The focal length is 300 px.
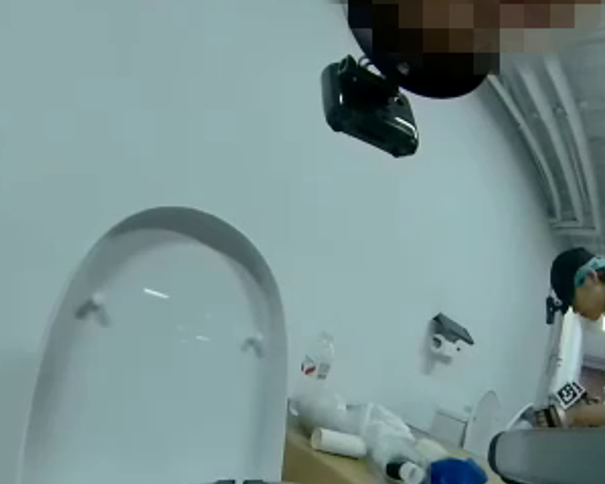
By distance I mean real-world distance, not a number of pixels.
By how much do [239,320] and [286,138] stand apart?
570 mm

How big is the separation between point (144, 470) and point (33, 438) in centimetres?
16.1

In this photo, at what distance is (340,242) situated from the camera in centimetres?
93.9

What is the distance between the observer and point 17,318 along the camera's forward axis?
1.359 feet

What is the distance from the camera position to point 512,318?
1962mm

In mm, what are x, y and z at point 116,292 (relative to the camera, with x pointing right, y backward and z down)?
(-238, -345, 56)

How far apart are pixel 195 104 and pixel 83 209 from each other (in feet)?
1.193

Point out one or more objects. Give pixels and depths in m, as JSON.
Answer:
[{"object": "lid", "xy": [156, 365], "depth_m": 0.355}]

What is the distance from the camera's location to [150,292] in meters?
0.380

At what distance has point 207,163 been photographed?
0.711 meters

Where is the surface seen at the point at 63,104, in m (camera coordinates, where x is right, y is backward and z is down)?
(-0.473, -0.529, -0.325)

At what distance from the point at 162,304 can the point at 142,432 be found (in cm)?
18.2

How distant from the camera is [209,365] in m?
0.411

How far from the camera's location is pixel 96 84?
0.575 m

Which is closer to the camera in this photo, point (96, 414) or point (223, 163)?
point (96, 414)

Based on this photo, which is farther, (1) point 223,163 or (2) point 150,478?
(1) point 223,163

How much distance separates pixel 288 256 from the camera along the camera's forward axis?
81.6 centimetres

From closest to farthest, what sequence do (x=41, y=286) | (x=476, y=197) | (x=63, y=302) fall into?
(x=63, y=302) < (x=41, y=286) < (x=476, y=197)
